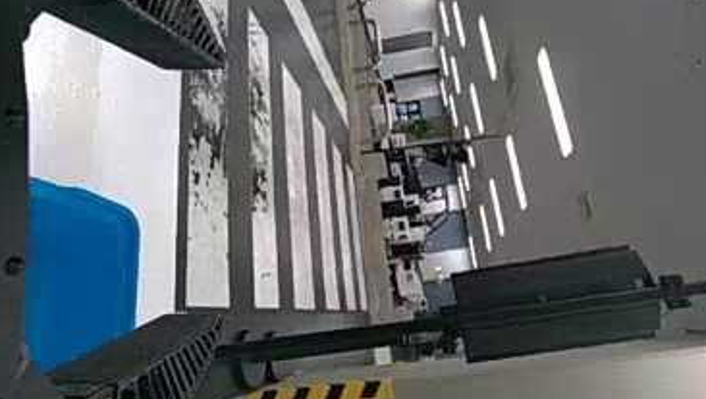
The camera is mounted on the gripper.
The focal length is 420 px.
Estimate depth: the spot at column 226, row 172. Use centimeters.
245.8 cm
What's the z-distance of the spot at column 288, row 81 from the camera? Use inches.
158.3 in
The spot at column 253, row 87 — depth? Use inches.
122.3 in
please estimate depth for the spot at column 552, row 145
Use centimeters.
442.2 cm
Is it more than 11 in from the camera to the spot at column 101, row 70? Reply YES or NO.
YES
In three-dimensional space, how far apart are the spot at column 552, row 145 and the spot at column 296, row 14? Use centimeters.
321.5 cm
